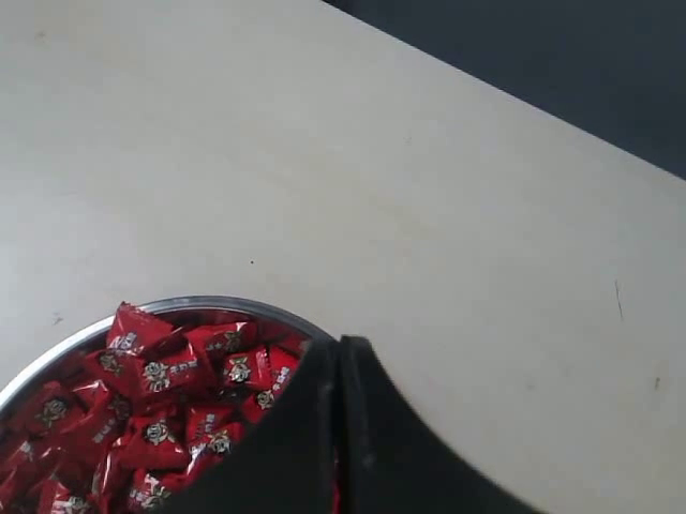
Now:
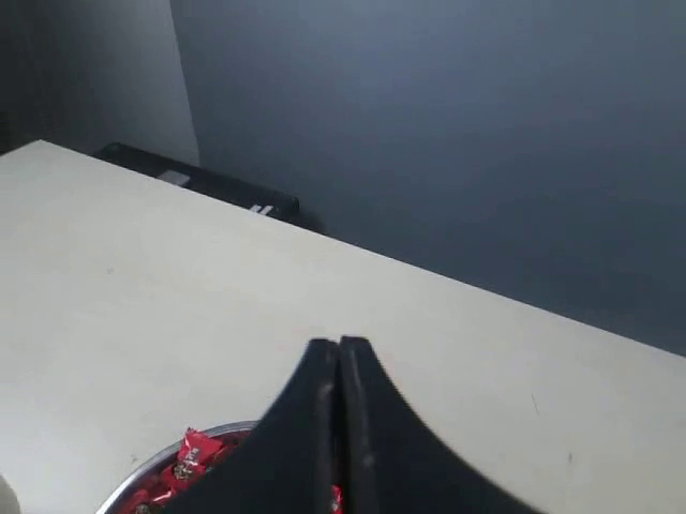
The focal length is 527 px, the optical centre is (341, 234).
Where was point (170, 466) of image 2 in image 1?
[96, 353]
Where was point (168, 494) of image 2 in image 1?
[93, 385]
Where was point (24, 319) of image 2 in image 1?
out of view
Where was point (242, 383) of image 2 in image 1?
[215, 226]
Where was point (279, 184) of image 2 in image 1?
out of view
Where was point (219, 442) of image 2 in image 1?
[168, 324]
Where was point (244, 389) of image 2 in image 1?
[218, 234]
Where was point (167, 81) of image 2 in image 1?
out of view
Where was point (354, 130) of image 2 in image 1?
out of view
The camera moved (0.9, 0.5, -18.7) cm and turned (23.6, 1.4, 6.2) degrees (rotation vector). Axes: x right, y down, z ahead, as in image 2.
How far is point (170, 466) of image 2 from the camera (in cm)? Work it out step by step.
Match in image 1: (96, 353)
Lens distortion: small
With the camera's turn undone = (96, 353) rotated by (-23.6, -1.4, -6.2) degrees = (54, 661)
Disparity in y = 661 - 466 = 195 px
Pixels from centre = 661 - 234 = 427 px
Depth = (focal length * move down - pixels from centre * move ahead) / disparity = (527 * 0.5 - 427 * (-18.7)) / 195 = (263.5 - (-7984.9)) / 195 = 8248.4 / 195 = 42.3 cm
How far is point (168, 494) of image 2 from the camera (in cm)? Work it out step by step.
Match in image 1: (93, 385)
Lens distortion: small
With the camera's turn undone = (93, 385) rotated by (-23.6, -1.4, -6.2) degrees = (45, 713)
Disparity in y = 713 - 494 = 219 px
Pixels from centre = 713 - 234 = 479 px
Depth = (focal length * move down - pixels from centre * move ahead) / disparity = (527 * 0.5 - 479 * (-18.7)) / 219 = (263.5 - (-8957.3)) / 219 = 9220.8 / 219 = 42.1 cm
